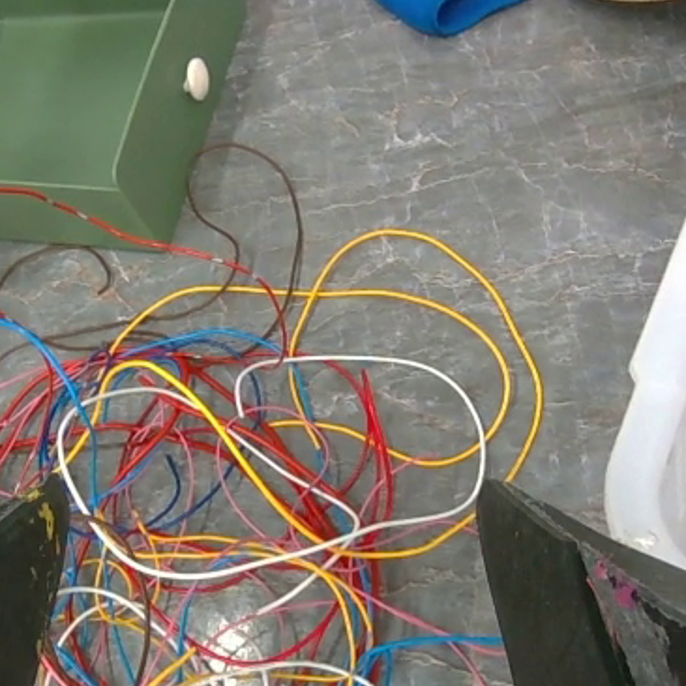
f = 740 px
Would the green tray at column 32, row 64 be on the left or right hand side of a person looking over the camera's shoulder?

left

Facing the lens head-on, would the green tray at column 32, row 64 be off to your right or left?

right

